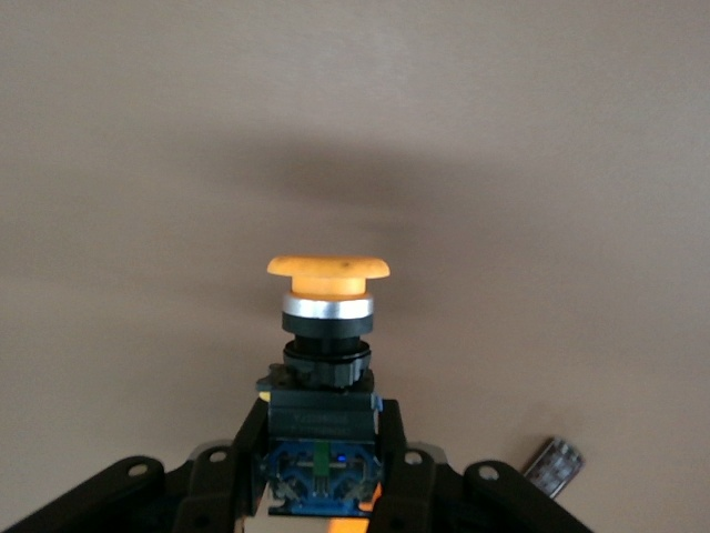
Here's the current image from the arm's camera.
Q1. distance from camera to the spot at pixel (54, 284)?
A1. 316 mm

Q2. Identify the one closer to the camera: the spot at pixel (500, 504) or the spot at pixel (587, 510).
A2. the spot at pixel (500, 504)

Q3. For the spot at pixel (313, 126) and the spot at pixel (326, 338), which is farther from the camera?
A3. the spot at pixel (313, 126)

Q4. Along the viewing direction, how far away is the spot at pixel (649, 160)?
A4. 292 mm

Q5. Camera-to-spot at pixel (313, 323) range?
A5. 135 mm

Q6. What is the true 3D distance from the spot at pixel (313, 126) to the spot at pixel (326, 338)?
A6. 188 mm

